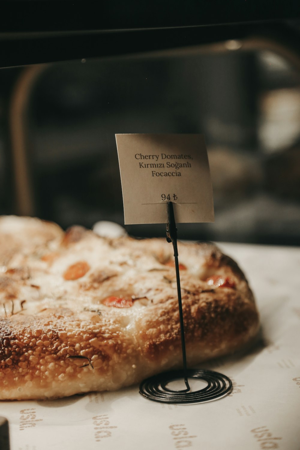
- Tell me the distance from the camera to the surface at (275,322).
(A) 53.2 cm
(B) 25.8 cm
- (A)
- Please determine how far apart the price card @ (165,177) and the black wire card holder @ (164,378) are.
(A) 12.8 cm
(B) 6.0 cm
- (A)
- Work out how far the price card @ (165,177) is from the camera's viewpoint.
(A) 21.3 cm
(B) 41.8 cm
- (B)
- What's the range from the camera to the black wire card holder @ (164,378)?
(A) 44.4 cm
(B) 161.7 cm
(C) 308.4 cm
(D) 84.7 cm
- (A)
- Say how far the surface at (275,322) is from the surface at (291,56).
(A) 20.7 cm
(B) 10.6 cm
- (A)
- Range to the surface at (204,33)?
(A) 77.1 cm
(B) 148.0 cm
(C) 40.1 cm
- (C)
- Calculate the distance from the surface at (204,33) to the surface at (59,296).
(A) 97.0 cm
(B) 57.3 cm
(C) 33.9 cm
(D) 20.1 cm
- (D)
